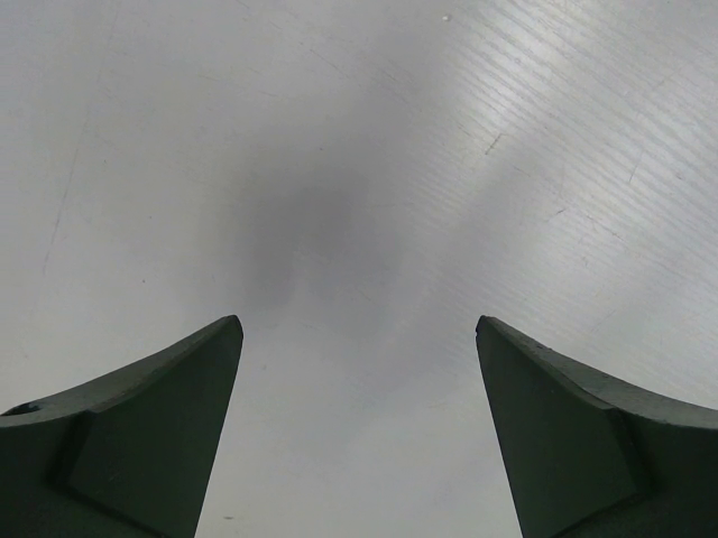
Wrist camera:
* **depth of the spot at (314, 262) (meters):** 0.226
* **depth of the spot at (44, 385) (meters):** 0.290
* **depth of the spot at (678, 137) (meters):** 0.180
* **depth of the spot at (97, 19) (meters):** 0.199
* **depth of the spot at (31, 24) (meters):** 0.204
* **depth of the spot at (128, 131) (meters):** 0.216
